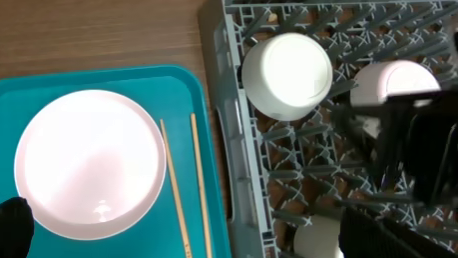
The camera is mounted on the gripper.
Input: Please estimate the fingertips' distance from the pale pink plate at x=90, y=164. Give it in inches.
Output: 14.1
Input: Along the approach direction, how far must the gripper still advance to reach the cup at x=287, y=68 in inches?
Output: 12.1
Input: What is the lateral distance, with direction, from the gripper tips to the cup at x=287, y=68 in inches?
Output: 4.9 to the right
